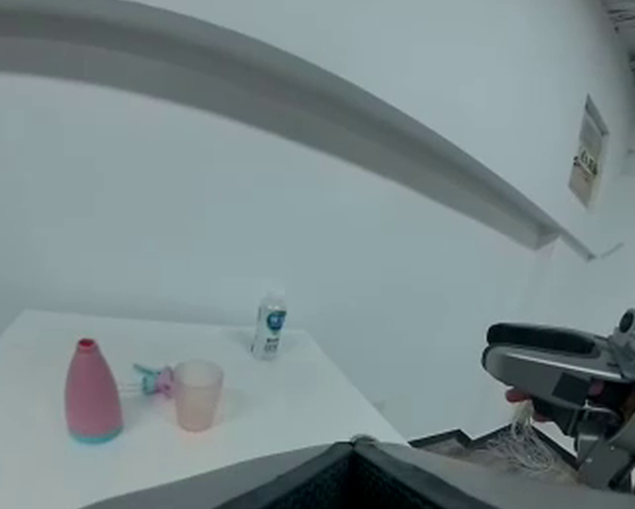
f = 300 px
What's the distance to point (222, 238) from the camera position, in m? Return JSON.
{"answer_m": 0.851}
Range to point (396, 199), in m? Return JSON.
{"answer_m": 1.044}
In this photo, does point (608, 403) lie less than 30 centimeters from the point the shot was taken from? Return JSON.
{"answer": true}
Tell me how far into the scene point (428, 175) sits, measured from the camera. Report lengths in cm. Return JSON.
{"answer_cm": 107.8}
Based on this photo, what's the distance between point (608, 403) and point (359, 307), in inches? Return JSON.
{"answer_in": 38.0}
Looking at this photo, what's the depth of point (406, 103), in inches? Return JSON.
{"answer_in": 32.0}
